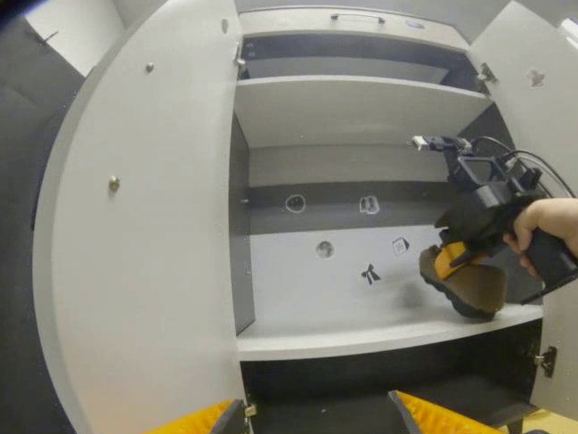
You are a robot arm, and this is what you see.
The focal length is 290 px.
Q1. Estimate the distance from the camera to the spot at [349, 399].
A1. around 464mm

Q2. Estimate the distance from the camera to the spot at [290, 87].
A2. around 506mm

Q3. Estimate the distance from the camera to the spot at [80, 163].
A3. around 109mm

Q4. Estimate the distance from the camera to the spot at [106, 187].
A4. around 133mm

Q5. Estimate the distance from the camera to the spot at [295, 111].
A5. around 586mm

